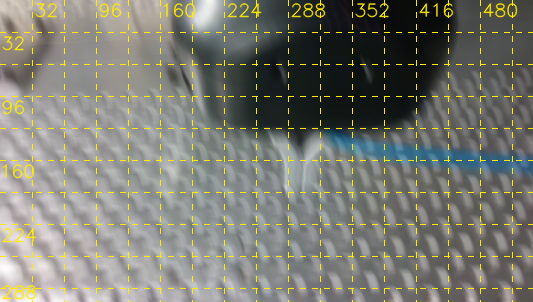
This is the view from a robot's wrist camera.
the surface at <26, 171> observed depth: 27.0 cm.
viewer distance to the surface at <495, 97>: 29.6 cm.
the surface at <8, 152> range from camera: 28.1 cm.
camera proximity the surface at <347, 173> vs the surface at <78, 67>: The surface at <347, 173>.
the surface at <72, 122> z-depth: 29.8 cm.
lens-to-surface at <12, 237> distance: 23.9 cm.
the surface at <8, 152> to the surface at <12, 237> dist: 7.5 cm.
